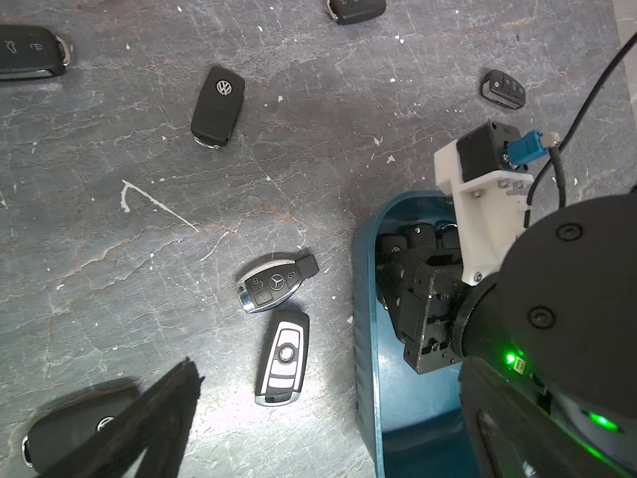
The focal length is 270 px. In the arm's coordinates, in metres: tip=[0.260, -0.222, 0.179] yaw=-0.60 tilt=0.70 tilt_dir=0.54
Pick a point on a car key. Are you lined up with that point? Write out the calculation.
Car key: at (271, 281)
Where the gripper would land, going straight down: (271, 314)
Error right in the picture ≈ -0.001 m
Error up in the picture ≈ 0.027 m
Picture right, in the arm's axes = (cos(yaw), sin(yaw)) = (cos(-0.60), sin(-0.60)) = (0.825, -0.565)
Picture up, in the arm's axes = (-sin(yaw), cos(yaw)) = (0.565, 0.825)
Move = error right · picture right + error up · picture up = -0.001 · (0.825, -0.565) + 0.027 · (0.565, 0.825) = (0.014, 0.023) m
Target = tip + move = (0.260, -0.222) + (0.014, 0.023) = (0.274, -0.199) m
Length of the move = √(0.014² + 0.023²) = 0.027 m
Lined up (within 0.02 m)? 0.027 ≥ 0.02, so no
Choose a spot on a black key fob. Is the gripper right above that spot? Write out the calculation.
Black key fob: at (217, 107)
Where the gripper would land, going straight down: (271, 314)
Error right in the picture ≈ -0.052 m
Error up in the picture ≈ 0.168 m
Picture right, in the arm's axes = (cos(yaw), sin(yaw)) = (cos(-0.60), sin(-0.60)) = (0.825, -0.565)
Picture up, in the arm's axes = (-sin(yaw), cos(yaw)) = (0.565, 0.825)
Move = error right · picture right + error up · picture up = -0.052 · (0.825, -0.565) + 0.168 · (0.565, 0.825) = (0.052, 0.168) m
Target = tip + move = (0.260, -0.222) + (0.052, 0.168) = (0.312, -0.054) m
Length of the move = √(0.052² + 0.168²) = 0.176 m
Lined up (within 0.02 m)? 0.176 ≥ 0.02, so no
